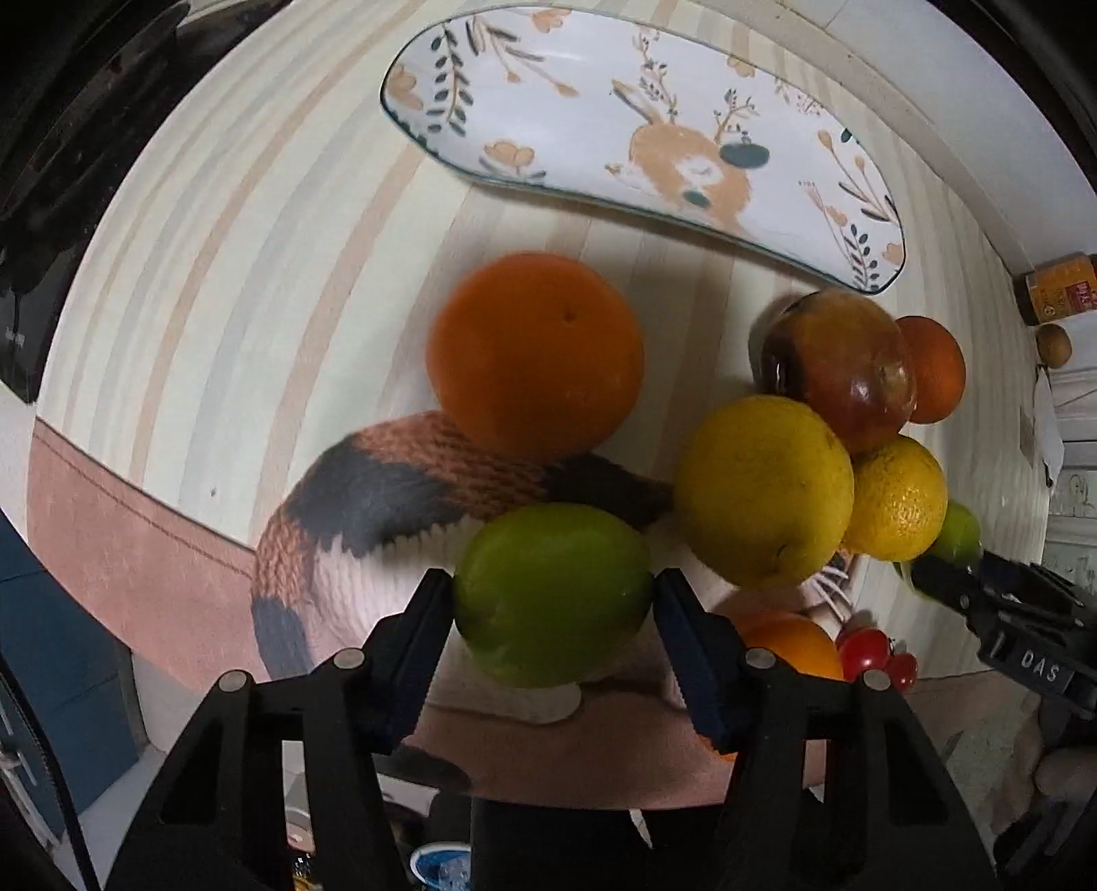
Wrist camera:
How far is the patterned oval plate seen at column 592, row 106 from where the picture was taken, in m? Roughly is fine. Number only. 0.14
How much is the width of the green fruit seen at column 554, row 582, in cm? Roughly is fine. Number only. 5
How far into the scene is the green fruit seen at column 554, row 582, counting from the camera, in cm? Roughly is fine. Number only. 10
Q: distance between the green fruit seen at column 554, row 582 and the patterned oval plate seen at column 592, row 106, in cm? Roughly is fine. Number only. 20
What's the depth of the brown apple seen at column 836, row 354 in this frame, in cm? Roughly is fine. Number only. 11
